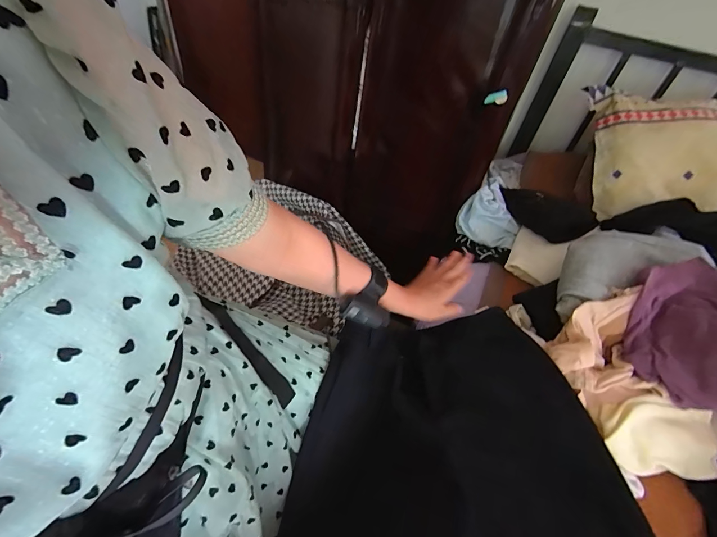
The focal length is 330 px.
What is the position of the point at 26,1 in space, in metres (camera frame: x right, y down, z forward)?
(-0.134, -0.108, 0.134)

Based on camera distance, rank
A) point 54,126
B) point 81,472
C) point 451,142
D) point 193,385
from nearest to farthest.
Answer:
point 54,126, point 81,472, point 193,385, point 451,142

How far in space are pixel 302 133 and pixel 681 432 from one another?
1.358 m

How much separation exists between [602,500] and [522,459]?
96mm

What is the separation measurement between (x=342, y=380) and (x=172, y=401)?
0.931ft

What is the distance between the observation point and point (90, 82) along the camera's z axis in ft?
0.500

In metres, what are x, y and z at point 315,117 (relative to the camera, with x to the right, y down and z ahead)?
(-0.164, -0.579, 1.281)

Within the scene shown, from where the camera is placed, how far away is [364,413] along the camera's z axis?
53.6 cm

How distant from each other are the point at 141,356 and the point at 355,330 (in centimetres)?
38.2

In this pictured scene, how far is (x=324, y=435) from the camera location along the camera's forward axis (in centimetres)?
53.2

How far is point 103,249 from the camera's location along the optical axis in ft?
0.601

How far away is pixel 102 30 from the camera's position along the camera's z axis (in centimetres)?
14.5

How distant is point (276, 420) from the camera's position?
1.594 ft

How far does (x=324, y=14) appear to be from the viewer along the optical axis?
1388mm

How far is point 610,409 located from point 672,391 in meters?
0.098

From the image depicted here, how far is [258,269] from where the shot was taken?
41.1 cm

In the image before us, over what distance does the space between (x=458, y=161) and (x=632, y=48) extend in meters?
0.703

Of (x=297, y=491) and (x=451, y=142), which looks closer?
(x=297, y=491)

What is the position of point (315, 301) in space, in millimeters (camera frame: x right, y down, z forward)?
(-118, 90, 908)

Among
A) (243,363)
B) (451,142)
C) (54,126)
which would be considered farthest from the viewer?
(451,142)

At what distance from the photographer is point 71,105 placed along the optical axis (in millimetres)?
157

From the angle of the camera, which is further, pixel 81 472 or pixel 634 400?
pixel 634 400

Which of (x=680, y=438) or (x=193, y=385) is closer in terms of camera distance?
(x=193, y=385)
